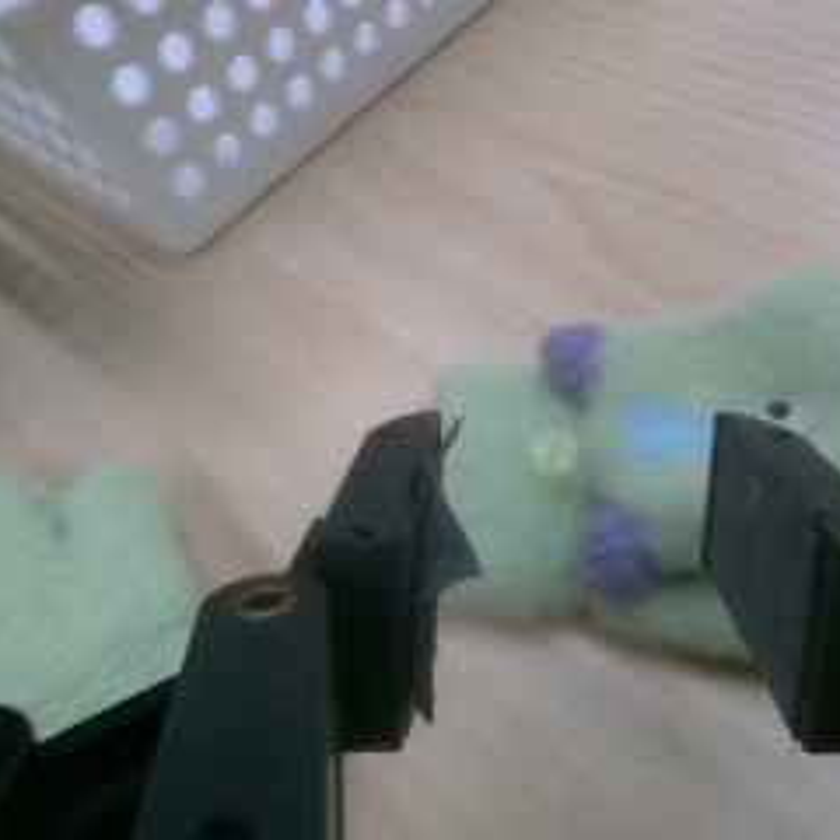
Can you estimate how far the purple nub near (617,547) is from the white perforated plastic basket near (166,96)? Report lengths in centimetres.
16.3
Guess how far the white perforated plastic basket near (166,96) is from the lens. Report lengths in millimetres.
196
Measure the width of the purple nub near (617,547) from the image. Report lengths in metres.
0.013
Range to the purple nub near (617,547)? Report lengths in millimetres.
139
